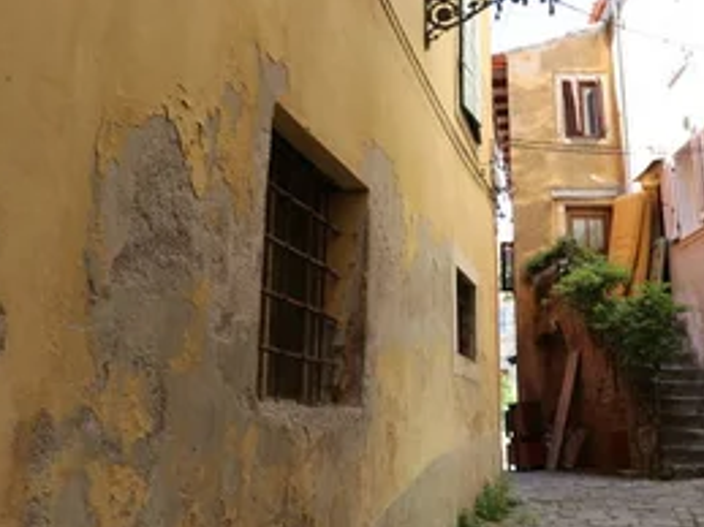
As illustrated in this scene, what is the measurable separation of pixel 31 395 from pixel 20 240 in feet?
1.02

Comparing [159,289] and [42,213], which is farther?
[159,289]

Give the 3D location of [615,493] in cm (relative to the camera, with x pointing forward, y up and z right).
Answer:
(1064, -261, 302)

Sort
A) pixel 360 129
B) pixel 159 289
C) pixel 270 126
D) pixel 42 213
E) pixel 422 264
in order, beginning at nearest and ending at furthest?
pixel 42 213 < pixel 159 289 < pixel 270 126 < pixel 360 129 < pixel 422 264

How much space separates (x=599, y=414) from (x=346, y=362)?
38.8 feet

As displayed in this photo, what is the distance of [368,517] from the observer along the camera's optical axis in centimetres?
447

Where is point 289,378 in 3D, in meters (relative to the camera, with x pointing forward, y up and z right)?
(3.98, -0.48, -0.25)

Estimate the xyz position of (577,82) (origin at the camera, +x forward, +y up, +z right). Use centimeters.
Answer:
(2024, 403, 504)

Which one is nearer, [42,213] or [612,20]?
[42,213]

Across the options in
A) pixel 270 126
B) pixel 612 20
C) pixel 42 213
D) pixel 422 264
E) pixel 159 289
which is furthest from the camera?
pixel 612 20

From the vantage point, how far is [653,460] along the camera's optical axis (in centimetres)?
1269

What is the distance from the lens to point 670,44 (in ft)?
50.2

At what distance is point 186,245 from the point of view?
2614mm

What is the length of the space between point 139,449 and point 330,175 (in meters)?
2.14

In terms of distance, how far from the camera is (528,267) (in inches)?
706

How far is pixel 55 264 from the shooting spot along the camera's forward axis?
2.03 meters

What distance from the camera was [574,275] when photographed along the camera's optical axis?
14397 millimetres

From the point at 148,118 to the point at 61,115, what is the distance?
388 millimetres

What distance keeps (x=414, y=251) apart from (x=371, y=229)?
117 cm

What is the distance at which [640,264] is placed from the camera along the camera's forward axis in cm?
1679

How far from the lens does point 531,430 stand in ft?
55.1

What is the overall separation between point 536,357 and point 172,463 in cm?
1562
